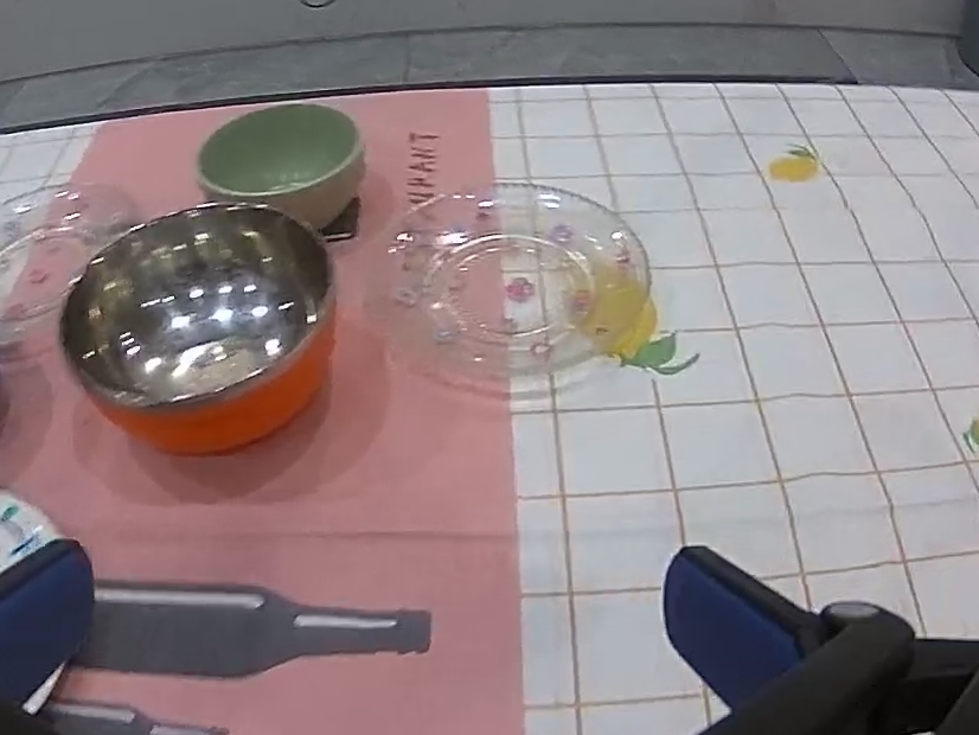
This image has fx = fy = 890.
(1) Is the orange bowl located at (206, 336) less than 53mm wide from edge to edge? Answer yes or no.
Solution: no
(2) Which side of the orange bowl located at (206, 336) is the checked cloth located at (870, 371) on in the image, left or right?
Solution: right
